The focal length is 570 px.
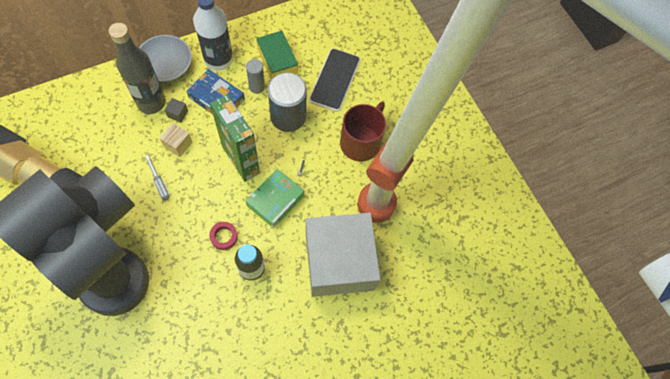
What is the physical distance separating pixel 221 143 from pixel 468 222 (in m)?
0.504

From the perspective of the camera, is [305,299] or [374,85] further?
[374,85]

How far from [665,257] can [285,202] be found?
0.623 m

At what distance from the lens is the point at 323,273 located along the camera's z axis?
38.31 inches

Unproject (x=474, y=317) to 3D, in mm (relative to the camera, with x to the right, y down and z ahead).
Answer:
(254, 233, 1046)

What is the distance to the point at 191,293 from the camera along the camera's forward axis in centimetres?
103.3

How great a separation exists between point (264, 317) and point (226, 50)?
538 millimetres

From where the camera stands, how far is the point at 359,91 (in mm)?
1212

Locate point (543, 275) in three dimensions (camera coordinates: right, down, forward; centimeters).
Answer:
(39.4, 16.3, 108.3)

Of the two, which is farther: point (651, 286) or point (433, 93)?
point (651, 286)

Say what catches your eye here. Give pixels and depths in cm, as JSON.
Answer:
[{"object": "block", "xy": [176, 110], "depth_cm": 113.6}, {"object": "bowl", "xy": [167, 56], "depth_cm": 121.3}, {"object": "mug", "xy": [363, 129], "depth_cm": 117.5}]

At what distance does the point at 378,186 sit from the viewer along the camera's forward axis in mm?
984

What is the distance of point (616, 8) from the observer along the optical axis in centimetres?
44.8

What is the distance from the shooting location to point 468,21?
1.809ft

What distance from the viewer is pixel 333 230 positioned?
3.290ft

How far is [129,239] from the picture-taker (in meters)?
1.064

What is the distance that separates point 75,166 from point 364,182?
562mm

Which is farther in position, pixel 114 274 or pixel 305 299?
pixel 305 299
